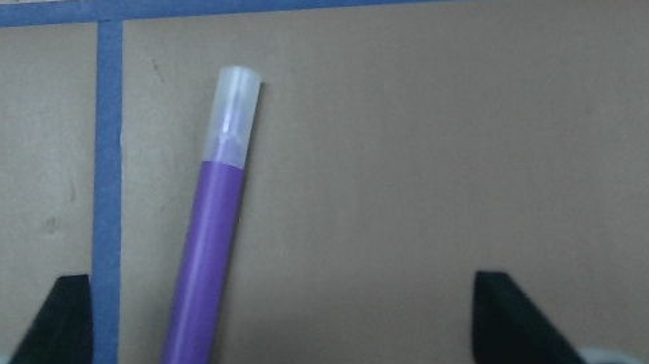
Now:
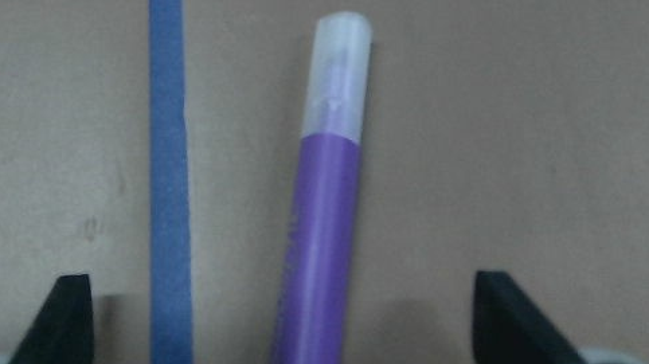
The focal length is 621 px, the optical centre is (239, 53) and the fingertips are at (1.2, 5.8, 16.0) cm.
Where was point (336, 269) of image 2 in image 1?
[218, 260]
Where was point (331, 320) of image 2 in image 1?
[209, 295]
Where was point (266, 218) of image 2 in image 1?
[176, 218]
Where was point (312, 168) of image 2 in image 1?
[204, 186]
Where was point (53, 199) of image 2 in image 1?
[24, 203]
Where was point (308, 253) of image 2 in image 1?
[195, 248]
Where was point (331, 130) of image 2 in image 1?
[219, 159]
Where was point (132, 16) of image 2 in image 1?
[83, 62]
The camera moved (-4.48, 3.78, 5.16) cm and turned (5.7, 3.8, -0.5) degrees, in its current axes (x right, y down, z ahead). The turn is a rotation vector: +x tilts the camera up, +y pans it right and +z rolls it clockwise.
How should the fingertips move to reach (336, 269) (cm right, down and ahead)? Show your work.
Same point in image 1: (218, 260)
Lens distortion: small
Without the rotation = (218, 260) rotated by (-5.7, -3.8, 0.5) degrees = (173, 332)
Shift in x = 173 - 336 = -163 px
Pixels from centre = 173 - 239 = -66 px
Depth = (focal length × move right - pixels from centre × move ahead) / shift = (621 × (-4.48) - (-66) × 5.16) / (-163) = (-2782.08 - (-340.56)) / (-163) = -2441.52 / (-163) = 15.0 cm
Right of the camera = (x - centre x) × depth / focal length = (336 - 239) × 15.0 / 621 = 2.3 cm
Down from the camera = (y - centre y) × depth / focal length = (269 - 53) × 15.0 / 621 = 5.2 cm
From the fingertips = (right, down, depth) - fingertips = (2.3, 5.2, 15.0) - (1.2, 5.8, 16.0) = (1.1, -0.6, -1.0) cm
If I closed now, would that point be between the fingertips? yes
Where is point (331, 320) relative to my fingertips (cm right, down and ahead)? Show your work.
Same point in image 1: (209, 295)
Lens distortion: small
Without the rotation = (209, 295) rotated by (-5.7, -3.8, 0.5) degrees = (163, 370)
Shift in x = 163 - 331 = -168 px
Pixels from centre = 163 - 239 = -76 px
Depth = (focal length × move right - pixels from centre × move ahead) / shift = (621 × (-4.48) - (-76) × 5.16) / (-168) = (-2782.08 - (-392.16)) / (-168) = -2389.92 / (-168) = 14.2 cm
Right of the camera = (x - centre x) × depth / focal length = (331 - 239) × 14.2 / 621 = 2.1 cm
Down from the camera = (y - centre y) × depth / focal length = (320 - 53) × 14.2 / 621 = 6.1 cm
From the fingertips = (right, down, depth) - fingertips = (2.1, 6.1, 14.2) - (1.2, 5.8, 16.0) = (0.9, 0.3, -1.8) cm
If I closed now, would that point be between the fingertips? yes
